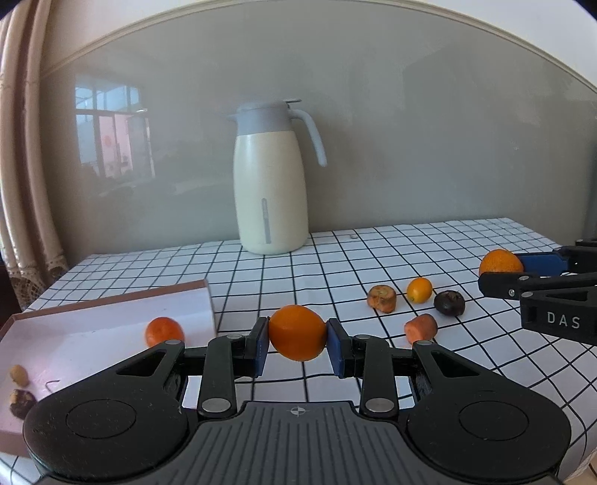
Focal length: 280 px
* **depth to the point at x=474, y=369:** 7.0 cm.
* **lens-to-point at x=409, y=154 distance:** 57.2 cm.
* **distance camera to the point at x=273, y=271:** 45.2 cm.
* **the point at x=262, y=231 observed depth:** 48.6 cm.
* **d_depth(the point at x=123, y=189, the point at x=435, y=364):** 47.7 cm.
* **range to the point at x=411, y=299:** 33.4 cm.
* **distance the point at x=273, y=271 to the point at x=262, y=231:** 7.9 cm.
